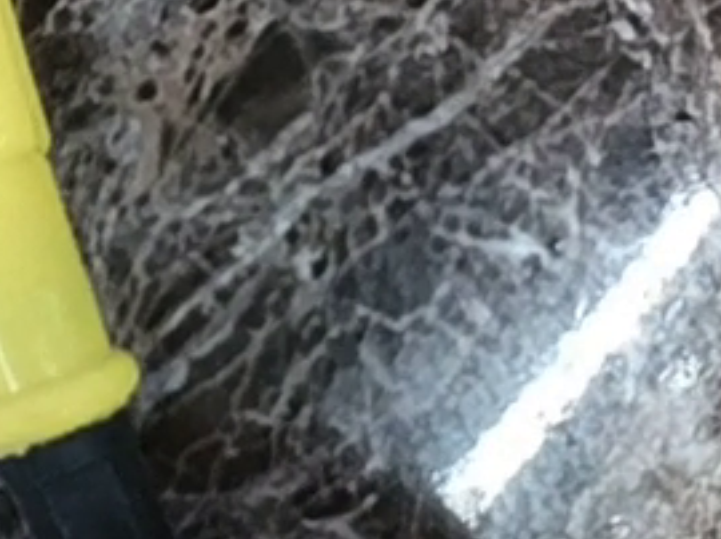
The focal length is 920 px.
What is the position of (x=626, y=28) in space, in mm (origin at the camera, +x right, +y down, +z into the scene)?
(33, -29, 106)

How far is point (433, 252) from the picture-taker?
4.07 inches

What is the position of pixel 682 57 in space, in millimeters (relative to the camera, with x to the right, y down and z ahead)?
(41, -26, 108)

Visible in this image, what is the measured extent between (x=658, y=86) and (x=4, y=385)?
82mm

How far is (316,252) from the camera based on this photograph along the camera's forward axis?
100 millimetres

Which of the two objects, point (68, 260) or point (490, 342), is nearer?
point (68, 260)

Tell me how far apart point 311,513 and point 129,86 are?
0.052 metres

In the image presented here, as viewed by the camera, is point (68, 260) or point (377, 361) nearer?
point (68, 260)

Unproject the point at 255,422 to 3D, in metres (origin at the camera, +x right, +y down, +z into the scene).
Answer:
(-0.012, 0.017, 0.101)

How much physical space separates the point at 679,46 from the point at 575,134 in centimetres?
1.9

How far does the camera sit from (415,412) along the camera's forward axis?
10.5 centimetres

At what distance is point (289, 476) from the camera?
4.03 inches

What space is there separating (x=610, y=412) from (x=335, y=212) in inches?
1.68

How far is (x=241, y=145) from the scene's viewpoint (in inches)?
3.83

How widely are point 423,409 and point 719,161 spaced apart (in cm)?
4.9

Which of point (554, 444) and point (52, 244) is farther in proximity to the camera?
point (554, 444)

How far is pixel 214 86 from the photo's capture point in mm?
96

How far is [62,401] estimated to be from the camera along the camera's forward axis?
0.080 m

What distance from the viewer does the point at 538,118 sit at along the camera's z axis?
0.104m

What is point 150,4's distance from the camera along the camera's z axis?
0.094 meters
